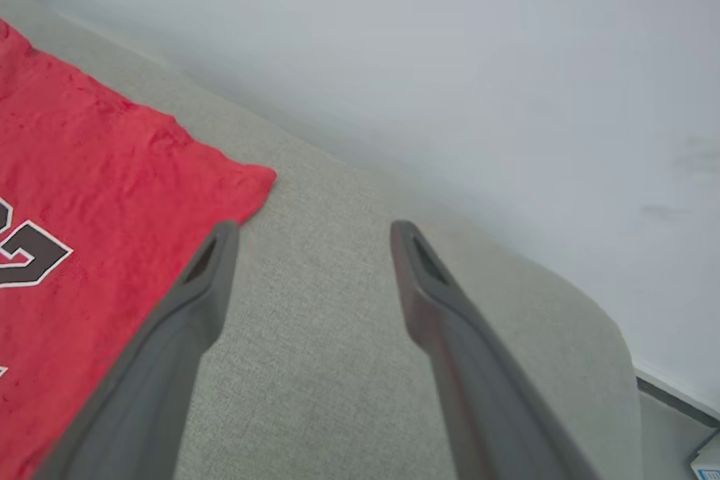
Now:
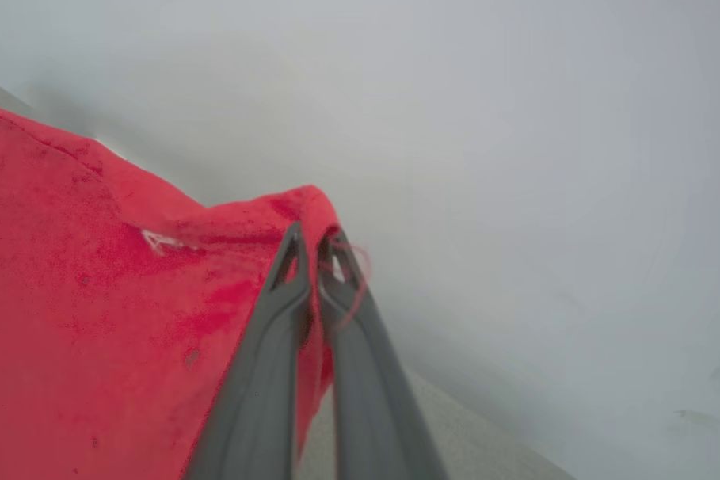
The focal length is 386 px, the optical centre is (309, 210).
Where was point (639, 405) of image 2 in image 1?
[612, 222]
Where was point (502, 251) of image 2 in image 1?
[487, 74]
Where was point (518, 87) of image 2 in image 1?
out of view
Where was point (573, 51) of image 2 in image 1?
out of view
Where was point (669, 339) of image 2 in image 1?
[644, 148]
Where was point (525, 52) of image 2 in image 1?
out of view
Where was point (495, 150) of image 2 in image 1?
out of view
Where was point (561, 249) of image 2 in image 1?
[545, 63]
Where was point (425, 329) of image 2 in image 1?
[414, 172]
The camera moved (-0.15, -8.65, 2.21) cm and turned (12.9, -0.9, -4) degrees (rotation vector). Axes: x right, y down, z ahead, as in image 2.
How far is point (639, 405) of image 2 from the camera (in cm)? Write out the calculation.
Match in image 1: (612, 222)
Lens distortion: too large to triangulate
Estimated depth ≈ 45.3 cm
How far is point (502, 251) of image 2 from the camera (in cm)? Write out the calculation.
Match in image 1: (487, 74)
Lens distortion: small
Without the rotation = (487, 74) rotated by (-12.9, 0.9, 4) degrees = (491, 177)
Parallax in y = 177 - 251 = -74 px
Pixels from centre = 177 - 210 = -33 px
Depth = (focal length · move down - pixels from centre · move ahead) / parallax = (386 · (-8.65) - (-33) · 2.21) / (-74) = (-3338.9 - (-72.93)) / (-74) = -3265.97 / (-74) = 44.1 cm
